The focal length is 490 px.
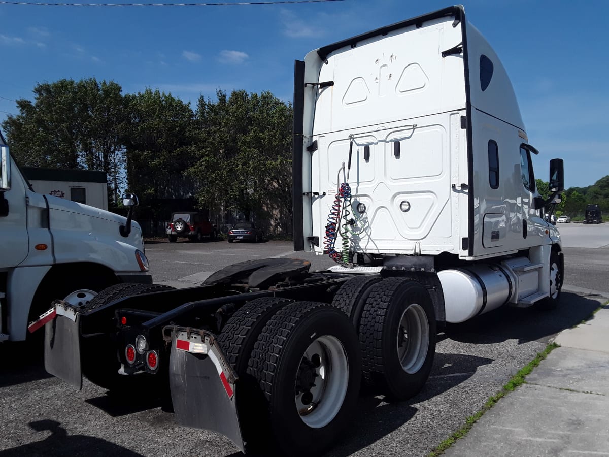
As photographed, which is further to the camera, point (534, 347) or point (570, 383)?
point (534, 347)

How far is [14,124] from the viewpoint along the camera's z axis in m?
35.4

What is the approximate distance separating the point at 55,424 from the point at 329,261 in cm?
1299

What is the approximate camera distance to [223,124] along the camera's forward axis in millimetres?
34594

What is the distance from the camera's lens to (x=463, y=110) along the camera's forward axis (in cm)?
550

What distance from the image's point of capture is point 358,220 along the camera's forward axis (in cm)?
635

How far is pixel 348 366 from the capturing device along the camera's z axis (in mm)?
3352

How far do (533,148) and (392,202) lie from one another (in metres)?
2.98

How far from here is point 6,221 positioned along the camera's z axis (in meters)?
4.79

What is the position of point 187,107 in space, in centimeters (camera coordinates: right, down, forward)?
(-877, -903, 3653)

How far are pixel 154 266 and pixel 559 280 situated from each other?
11.4 meters

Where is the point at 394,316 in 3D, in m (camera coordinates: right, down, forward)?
(0.73, 0.71, 3.95)

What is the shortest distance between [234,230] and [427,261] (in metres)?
25.7

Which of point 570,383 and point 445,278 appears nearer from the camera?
point 570,383

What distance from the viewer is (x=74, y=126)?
109 ft

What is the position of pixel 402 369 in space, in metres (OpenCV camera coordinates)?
(0.80, 1.15, 3.97)

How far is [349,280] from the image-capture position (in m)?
4.52

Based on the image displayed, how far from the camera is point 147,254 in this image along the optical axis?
68.7 feet

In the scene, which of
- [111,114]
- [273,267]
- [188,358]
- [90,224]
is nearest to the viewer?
[188,358]

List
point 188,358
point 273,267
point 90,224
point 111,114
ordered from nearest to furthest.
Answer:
1. point 188,358
2. point 273,267
3. point 90,224
4. point 111,114

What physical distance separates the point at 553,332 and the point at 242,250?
18.9 meters

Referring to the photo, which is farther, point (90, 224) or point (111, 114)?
point (111, 114)

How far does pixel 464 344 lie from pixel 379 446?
3.19 m
